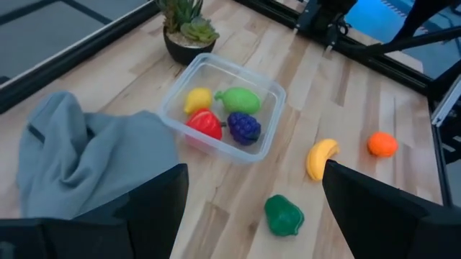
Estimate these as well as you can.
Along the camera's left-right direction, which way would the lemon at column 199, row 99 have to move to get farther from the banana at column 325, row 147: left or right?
left

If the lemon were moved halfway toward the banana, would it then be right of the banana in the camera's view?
no

